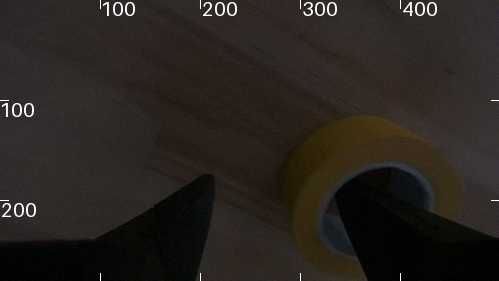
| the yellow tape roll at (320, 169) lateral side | right |
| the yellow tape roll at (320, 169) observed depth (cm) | 8.2 |
